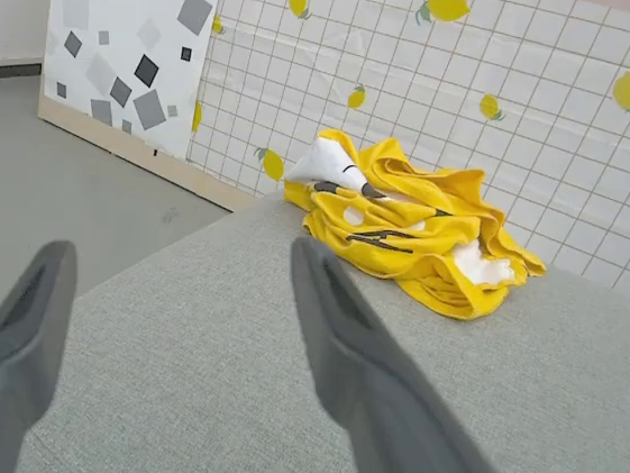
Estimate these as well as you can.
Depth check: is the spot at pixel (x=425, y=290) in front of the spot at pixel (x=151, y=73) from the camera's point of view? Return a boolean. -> True
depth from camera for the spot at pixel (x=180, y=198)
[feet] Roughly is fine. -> 4 ft.
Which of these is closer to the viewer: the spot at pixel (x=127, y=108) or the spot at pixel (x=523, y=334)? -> The spot at pixel (x=523, y=334).
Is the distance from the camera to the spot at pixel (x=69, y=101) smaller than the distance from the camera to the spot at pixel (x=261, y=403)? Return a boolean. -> False
